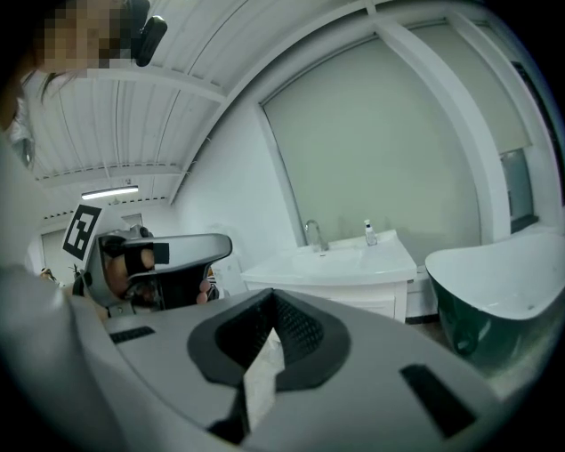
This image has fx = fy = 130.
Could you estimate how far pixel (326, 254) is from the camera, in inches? Approximately 33.7 inches.
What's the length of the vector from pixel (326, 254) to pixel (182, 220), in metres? 3.397 metres
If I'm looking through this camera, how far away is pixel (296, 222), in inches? It's 47.4 inches away.
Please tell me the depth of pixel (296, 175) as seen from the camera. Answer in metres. Roughly 1.188 metres.
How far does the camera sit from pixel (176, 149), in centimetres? The depth is 168.7 centimetres.
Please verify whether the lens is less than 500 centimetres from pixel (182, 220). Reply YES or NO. YES
